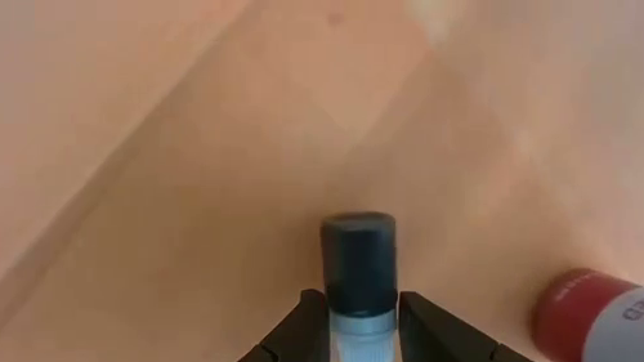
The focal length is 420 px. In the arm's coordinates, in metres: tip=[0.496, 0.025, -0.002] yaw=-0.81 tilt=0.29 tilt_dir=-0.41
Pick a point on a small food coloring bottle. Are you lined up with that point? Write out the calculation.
Small food coloring bottle: pixel (359, 290)
Going straight down, the gripper lands at: (365, 306)
Offset right in the image ≈ -0.005 m
Offset up in the image ≈ 0.009 m
Image right, in the arm's axes = (cos(yaw), sin(yaw)) = (cos(-0.81), sin(-0.81)) = (0.689, -0.724)
Image up, in the arm's axes = (-sin(yaw), cos(yaw)) = (0.724, 0.689)
Move = offset right × image right + offset up × image up = -0.005 × (0.689, -0.724) + 0.009 × (0.724, 0.689) = (0.003, 0.010) m
New position = tip + move = (0.496, 0.025) + (0.003, 0.010) = (0.499, 0.035) m
Length of the move = √(0.003² + 0.010²) = 0.010 m
Lined up (within 0.02 m)? 0.010 < 0.02, so yes
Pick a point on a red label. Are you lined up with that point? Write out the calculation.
Red label: pixel (633, 338)
Going straight down, the gripper lands at: (365, 306)
Offset right in the image ≈ 0.063 m
Offset up in the image ≈ -0.006 m
Image right, in the arm's axes = (cos(yaw), sin(yaw)) = (cos(-0.81), sin(-0.81)) = (0.689, -0.724)
Image up, in the arm's axes = (-sin(yaw), cos(yaw)) = (0.724, 0.689)
Move = offset right × image right + offset up × image up = 0.063 × (0.689, -0.724) + (-0.006) × (0.724, 0.689) = (0.039, -0.050) m
New position = tip + move = (0.496, 0.025) + (0.039, -0.050) = (0.535, -0.025) m
Length of the move = √(0.039² + (-0.050)²) = 0.063 m
Lined up (within 0.02 m)? 0.063 ≥ 0.02, so no
